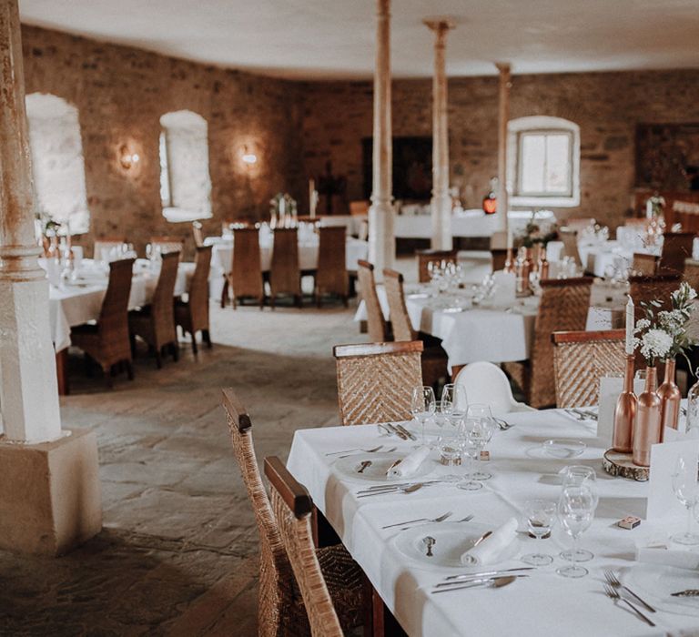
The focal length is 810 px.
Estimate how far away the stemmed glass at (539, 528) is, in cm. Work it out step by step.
Edge pixels: (541, 499), (537, 566)
Physical span ≈ 16.4 cm
Apparent span = √((541 − 537)² + (566 − 499)²) = 67 px
Distance from the camera = focal length × physical span ÷ apparent span = 810 × 16.4 ÷ 67 = 198.3 cm
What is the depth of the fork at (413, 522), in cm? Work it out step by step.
Edge pixels: (382, 529), (453, 513)
Physical span ≈ 18.8 cm
Apparent span = √((453 − 382)² + (529 − 513)²) = 73 px
Distance from the camera = focal length × physical span ÷ apparent span = 810 × 18.8 ÷ 73 = 208.6 cm
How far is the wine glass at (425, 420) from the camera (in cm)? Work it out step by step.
Edge pixels: (423, 386), (423, 445)
Physical span ≈ 20.0 cm
Apparent span = 445 − 386 = 59 px
Distance from the camera = focal length × physical span ÷ apparent span = 810 × 20.0 ÷ 59 = 274.6 cm
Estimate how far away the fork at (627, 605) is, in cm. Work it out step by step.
Edge pixels: (604, 586), (654, 626)
Physical span ≈ 13.6 cm
Apparent span = √((654 − 604)² + (626 − 586)²) = 64 px
Distance from the camera = focal length × physical span ÷ apparent span = 810 × 13.6 ÷ 64 = 172.1 cm
